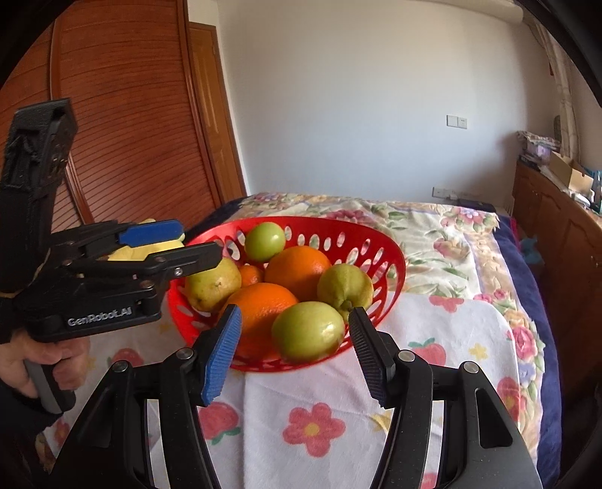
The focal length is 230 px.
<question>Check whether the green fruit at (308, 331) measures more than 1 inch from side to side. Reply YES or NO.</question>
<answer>YES</answer>
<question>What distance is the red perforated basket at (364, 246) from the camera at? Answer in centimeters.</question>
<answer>~27.1 centimeters</answer>
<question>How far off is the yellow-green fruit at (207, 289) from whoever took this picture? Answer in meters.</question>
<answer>~0.210 meters</answer>
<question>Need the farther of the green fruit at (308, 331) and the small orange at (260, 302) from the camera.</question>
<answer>the small orange</answer>
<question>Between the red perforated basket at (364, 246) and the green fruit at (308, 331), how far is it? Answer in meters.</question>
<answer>~0.154 meters</answer>
